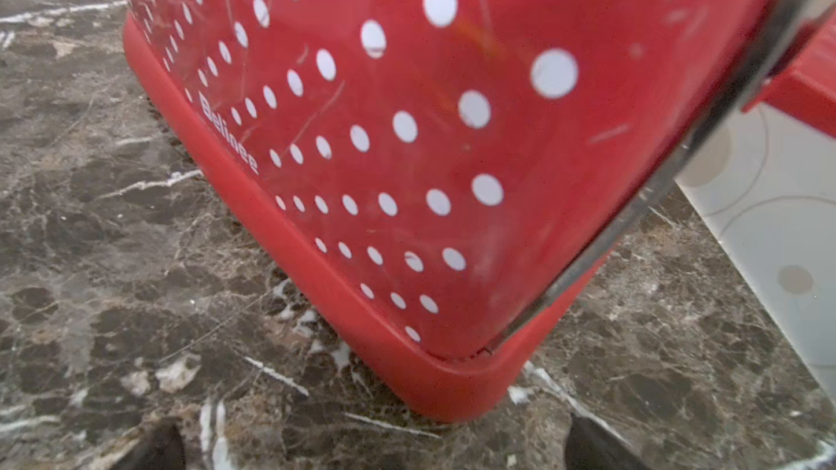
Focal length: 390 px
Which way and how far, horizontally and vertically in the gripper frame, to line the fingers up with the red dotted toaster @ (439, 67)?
0.011 meters to the right / 0.080 meters up
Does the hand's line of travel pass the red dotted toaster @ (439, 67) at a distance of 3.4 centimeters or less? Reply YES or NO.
NO
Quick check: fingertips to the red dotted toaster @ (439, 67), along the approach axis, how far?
0.009 meters
